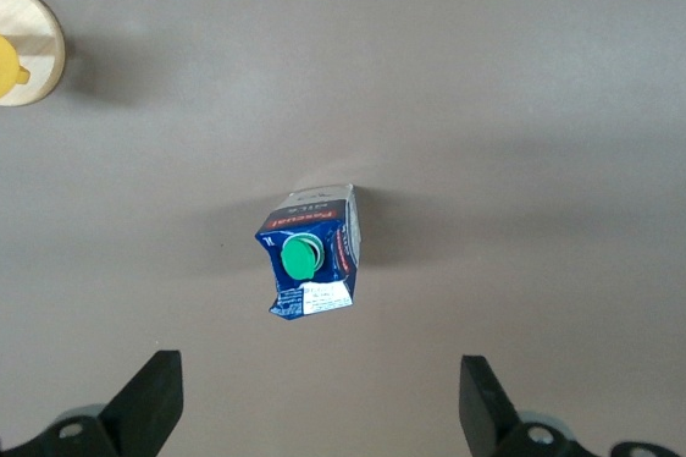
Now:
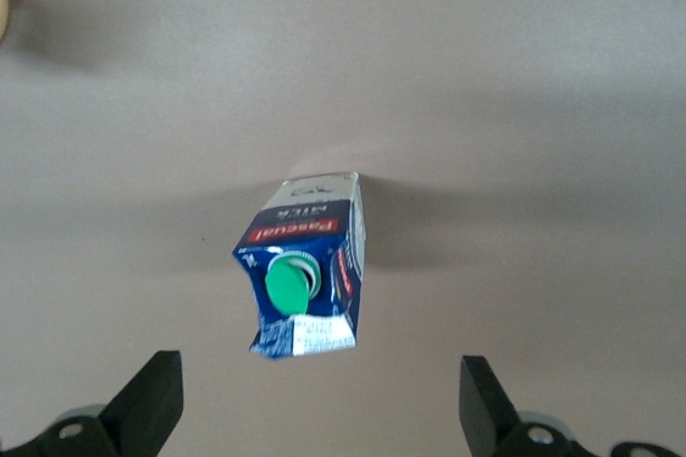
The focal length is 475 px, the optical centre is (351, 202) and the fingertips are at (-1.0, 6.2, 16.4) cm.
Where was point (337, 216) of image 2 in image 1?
[336, 209]
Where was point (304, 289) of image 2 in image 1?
[312, 259]
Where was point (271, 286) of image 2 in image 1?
[286, 259]
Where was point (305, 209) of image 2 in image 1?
[310, 206]
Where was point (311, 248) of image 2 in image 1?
[316, 230]
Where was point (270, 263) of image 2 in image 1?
[284, 242]
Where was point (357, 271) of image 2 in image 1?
[352, 258]
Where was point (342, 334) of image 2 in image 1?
[341, 296]
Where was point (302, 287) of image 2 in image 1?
[310, 257]
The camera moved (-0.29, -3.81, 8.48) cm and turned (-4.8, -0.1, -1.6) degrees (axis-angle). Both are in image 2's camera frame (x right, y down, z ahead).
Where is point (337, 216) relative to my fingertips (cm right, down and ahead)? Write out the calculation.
Same point in image 1: (336, 209)
Lens distortion: small
With the camera's turn undone = (336, 209) rotated by (4.8, 0.1, 1.6) degrees = (337, 169)
Parallax in y = 169 − 216 = -47 px
Pixels from centre = 169 − 202 = -33 px
Depth = (focal length × move down − pixels from centre × move ahead) ÷ parallax = (475 × (-3.81) − (-33) × 8.48) ÷ (-47) = (-1809.75 − (-279.84)) ÷ (-47) = -1529.91 ÷ (-47) = 32.6 cm
Right of the camera = (x − centre x) × depth ÷ focal length = (337 − 351) × 32.6 ÷ 475 = -1.0 cm
Down from the camera = (y − centre y) × depth ÷ focal length = (216 − 202) × 32.6 ÷ 475 = 1.0 cm
Offset = (right, down, depth) − fingertips = (-1.0, 1.0, 32.6) − (-1.0, 6.2, 16.4) = (0.0, -5.2, 16.2) cm
If I closed now, would that point be between the fingertips? no
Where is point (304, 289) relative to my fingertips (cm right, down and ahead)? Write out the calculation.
Same point in image 1: (312, 259)
Lens distortion: small
With the camera's turn undone = (312, 259) rotated by (4.8, 0.1, 1.6) degrees = (312, 218)
Parallax in y = 218 − 289 = -71 px
Pixels from centre = 218 − 202 = 16 px
Depth = (focal length × move down − pixels from centre × move ahead) ÷ parallax = (475 × (-3.81) − 16 × 8.48) ÷ (-71) = (-1809.75 − 135.68) ÷ (-71) = -1945.43 ÷ (-71) = 27.4 cm
Right of the camera = (x − centre x) × depth ÷ focal length = (304 − 351) × 27.4 ÷ 475 = -2.7 cm
Down from the camera = (y − centre y) × depth ÷ focal length = (289 − 202) × 27.4 ÷ 475 = 5.0 cm
Offset = (right, down, depth) − fingertips = (-2.7, 5.0, 27.4) − (-1.0, 6.2, 16.4) = (-1.7, -1.2, 11.0) cm
If I closed now, would that point be between the fingertips? no
